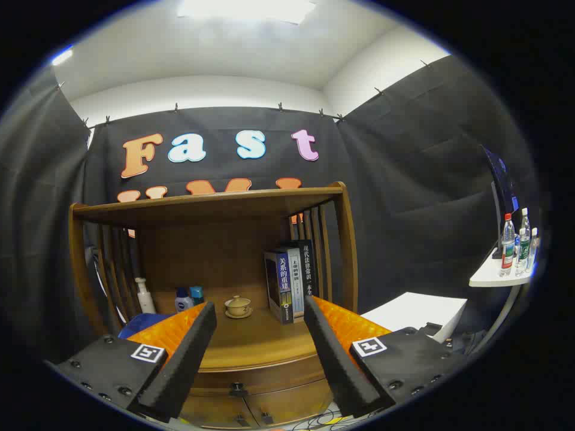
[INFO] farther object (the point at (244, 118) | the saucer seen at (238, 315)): the point at (244, 118)
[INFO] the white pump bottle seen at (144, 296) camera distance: 43 centimetres
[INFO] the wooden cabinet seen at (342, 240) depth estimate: 41 centimetres
